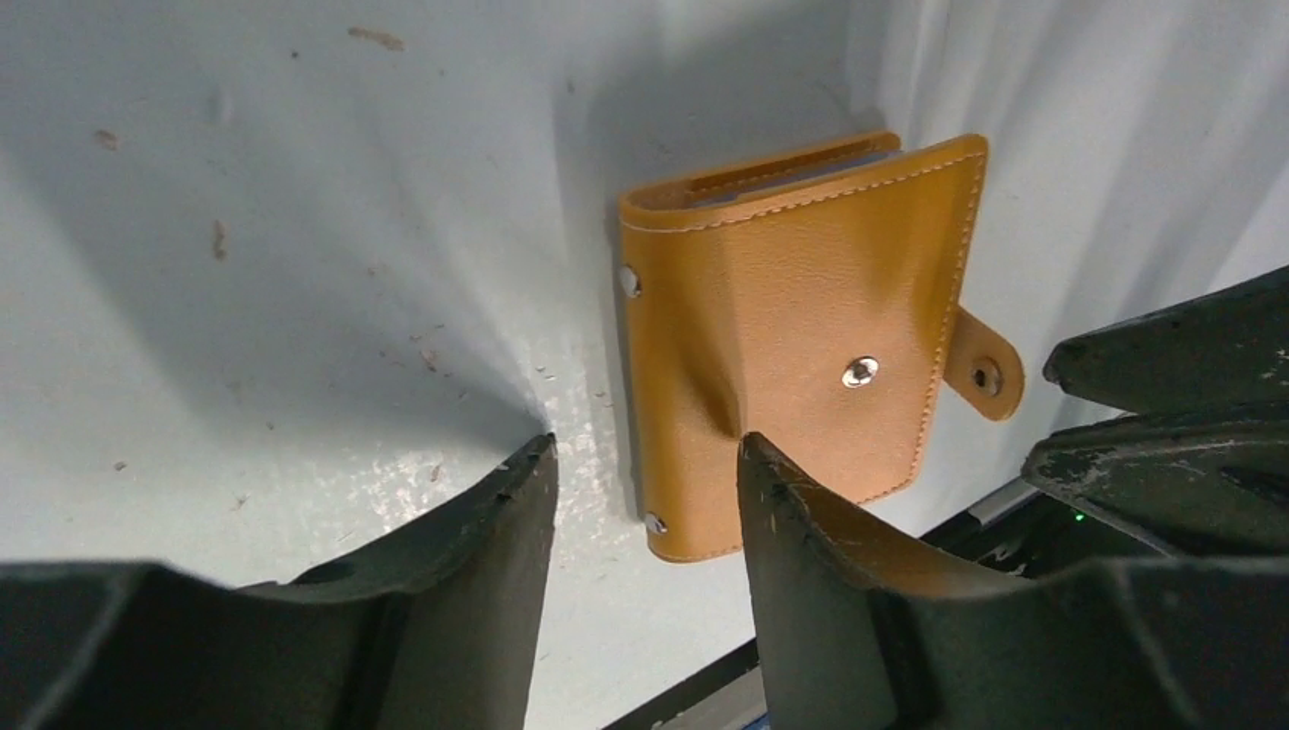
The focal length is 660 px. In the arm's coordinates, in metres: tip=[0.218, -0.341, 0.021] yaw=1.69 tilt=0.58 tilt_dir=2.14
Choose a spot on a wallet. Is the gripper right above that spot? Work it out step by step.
Wallet: at (803, 330)
Going straight down, the gripper lands at: (636, 442)
Offset right in the picture ≈ 0.034 m
Offset up in the picture ≈ 0.027 m
Picture right, in the arm's axes = (cos(yaw), sin(yaw)) = (cos(1.69), sin(1.69)) = (-0.119, 0.993)
Picture up, in the arm's axes = (-sin(yaw), cos(yaw)) = (-0.993, -0.119)
Move = offset right · picture right + offset up · picture up = 0.034 · (-0.119, 0.993) + 0.027 · (-0.993, -0.119) = (-0.031, 0.031) m
Target = tip + move = (0.218, -0.341) + (-0.031, 0.031) = (0.187, -0.310) m
Length of the move = √((-0.031)² + 0.031²) = 0.044 m
Lined up (within 0.02 m)? 0.044 ≥ 0.02, so no
